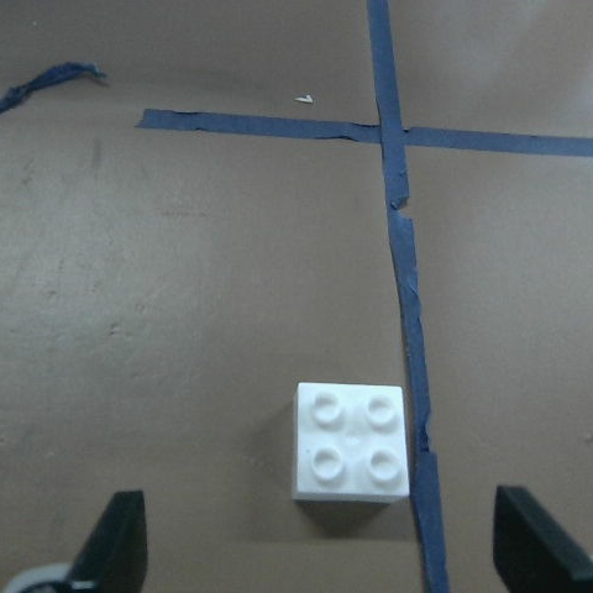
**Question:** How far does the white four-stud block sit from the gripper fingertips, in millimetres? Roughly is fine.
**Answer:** 24

